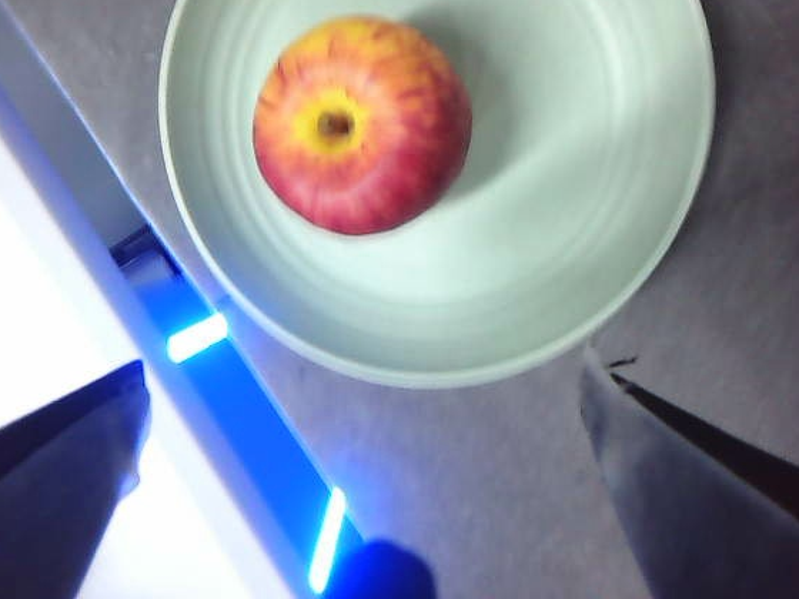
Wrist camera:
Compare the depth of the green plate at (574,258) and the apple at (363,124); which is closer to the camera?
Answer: The apple
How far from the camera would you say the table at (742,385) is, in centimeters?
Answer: About 25 cm
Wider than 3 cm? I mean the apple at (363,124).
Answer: Yes
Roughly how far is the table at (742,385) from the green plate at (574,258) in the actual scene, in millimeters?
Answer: About 84 mm
